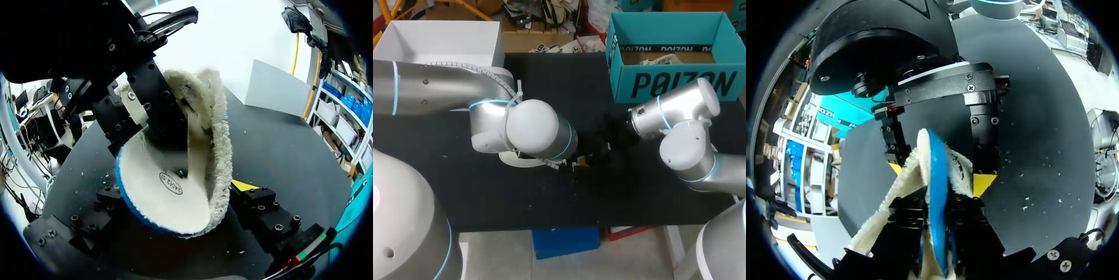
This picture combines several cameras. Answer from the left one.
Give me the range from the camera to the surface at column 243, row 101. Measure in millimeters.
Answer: The surface at column 243, row 101 sits about 323 millimeters away.
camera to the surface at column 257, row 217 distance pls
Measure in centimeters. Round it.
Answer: Estimated at 5 centimeters.
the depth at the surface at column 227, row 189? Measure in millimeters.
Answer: It's roughly 81 millimeters from the lens.
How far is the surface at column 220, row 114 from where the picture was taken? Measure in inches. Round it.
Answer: The surface at column 220, row 114 sits about 4 inches away.
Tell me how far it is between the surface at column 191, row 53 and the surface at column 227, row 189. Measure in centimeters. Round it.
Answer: 147 centimeters or so.
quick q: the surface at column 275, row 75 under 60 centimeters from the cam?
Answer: yes
